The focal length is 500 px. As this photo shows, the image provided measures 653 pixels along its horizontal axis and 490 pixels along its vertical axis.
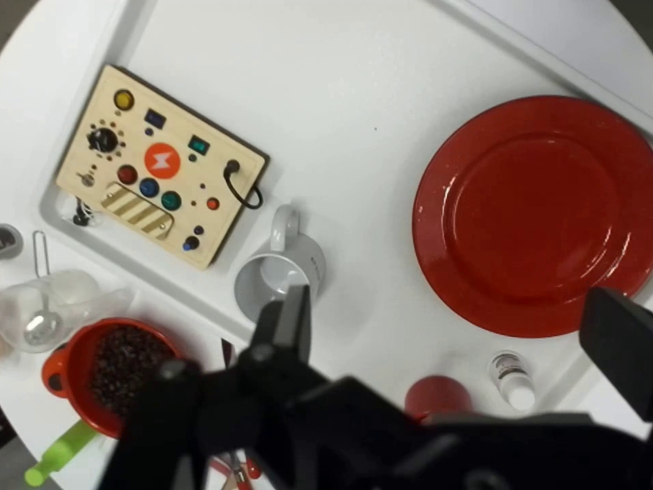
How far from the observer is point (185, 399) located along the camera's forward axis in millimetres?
100

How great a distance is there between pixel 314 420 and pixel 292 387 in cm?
1.5

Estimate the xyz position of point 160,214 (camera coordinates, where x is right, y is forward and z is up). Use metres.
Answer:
(-0.187, 0.573, 0.035)

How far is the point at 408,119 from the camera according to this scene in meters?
0.541

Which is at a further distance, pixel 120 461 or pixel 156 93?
pixel 156 93

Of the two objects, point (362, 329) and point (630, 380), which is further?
point (362, 329)

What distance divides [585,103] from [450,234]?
188 millimetres

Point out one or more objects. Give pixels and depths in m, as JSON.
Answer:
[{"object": "shiny round red plate", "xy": [537, 217], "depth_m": 0.534}, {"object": "small white cylindrical shaker", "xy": [512, 381], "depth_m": 0.529}]

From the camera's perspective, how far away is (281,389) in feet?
0.341

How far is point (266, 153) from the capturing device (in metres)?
0.575

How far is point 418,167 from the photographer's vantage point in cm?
55.2

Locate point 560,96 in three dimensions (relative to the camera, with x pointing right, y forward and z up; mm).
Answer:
(235, 491, 149)

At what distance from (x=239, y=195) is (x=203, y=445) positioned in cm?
44.7

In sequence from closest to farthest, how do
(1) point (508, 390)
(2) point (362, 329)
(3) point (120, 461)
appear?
(3) point (120, 461), (1) point (508, 390), (2) point (362, 329)

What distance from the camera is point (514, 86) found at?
1.699 feet

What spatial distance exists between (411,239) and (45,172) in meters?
0.436

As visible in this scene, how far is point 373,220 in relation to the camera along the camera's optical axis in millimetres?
574

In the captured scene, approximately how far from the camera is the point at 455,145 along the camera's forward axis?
1.707ft
